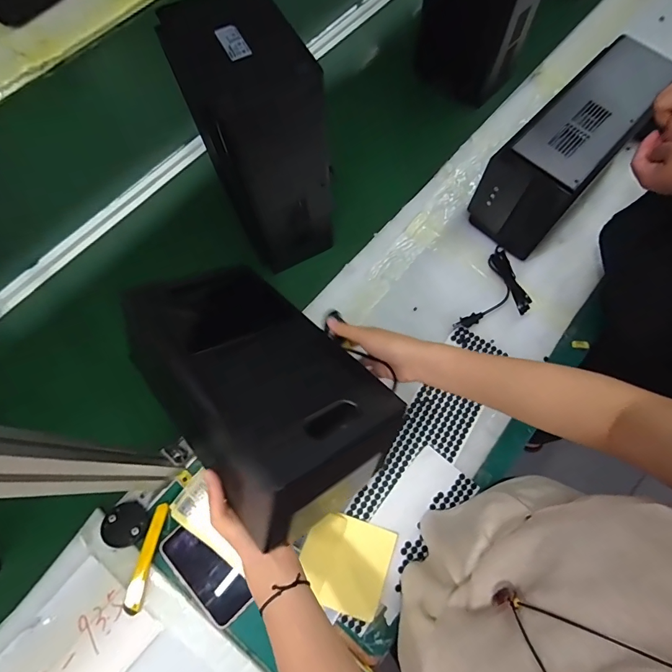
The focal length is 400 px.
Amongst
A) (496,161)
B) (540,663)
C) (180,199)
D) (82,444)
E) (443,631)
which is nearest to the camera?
(540,663)

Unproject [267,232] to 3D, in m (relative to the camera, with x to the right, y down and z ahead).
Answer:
(-0.105, -0.162, 0.633)

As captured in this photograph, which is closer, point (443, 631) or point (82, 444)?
point (443, 631)

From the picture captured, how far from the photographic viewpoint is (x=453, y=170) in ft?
2.610

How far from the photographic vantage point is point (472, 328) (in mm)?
694

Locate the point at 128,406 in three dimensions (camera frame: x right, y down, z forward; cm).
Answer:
(-42.8, 14.7, 85.4)

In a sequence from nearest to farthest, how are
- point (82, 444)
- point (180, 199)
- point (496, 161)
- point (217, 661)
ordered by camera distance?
1. point (82, 444)
2. point (217, 661)
3. point (496, 161)
4. point (180, 199)

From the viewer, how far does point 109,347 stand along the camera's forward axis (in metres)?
0.841

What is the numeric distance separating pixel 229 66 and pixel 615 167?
776 millimetres

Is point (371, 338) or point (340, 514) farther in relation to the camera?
point (340, 514)

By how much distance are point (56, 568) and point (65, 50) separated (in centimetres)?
109.3

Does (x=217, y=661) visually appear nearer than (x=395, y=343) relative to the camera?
No

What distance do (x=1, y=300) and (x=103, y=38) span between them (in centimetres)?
71.7

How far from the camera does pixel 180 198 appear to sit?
2.543 ft

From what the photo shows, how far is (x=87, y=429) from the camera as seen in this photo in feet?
2.662

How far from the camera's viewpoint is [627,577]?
0.724ft

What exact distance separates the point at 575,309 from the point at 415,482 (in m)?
0.419

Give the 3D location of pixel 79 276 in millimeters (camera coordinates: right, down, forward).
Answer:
(-501, -117, 808)

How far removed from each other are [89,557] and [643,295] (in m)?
0.833

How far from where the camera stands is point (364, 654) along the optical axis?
0.556m

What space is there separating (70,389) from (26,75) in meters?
0.731

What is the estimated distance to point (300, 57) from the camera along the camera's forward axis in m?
0.456

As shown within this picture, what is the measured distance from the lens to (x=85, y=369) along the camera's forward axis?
0.817 m
